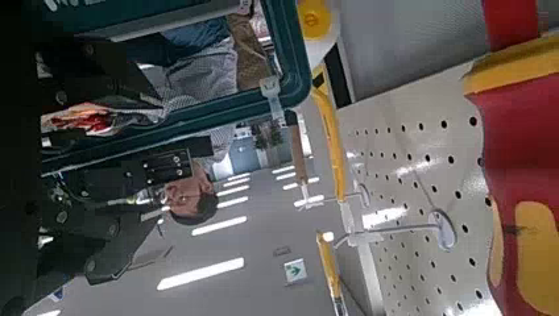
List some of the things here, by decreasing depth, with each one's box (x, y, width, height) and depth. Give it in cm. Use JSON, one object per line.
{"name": "ceiling light", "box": [157, 258, 87, 33], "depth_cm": 317.3}
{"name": "yellow handled tool", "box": [316, 232, 31, 84], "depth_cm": 40.5}
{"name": "white pegboard", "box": [338, 65, 163, 251], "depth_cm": 26.4}
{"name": "metal pegboard hook", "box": [335, 209, 122, 42], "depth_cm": 25.5}
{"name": "red and yellow object", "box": [464, 36, 95, 280], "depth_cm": 6.3}

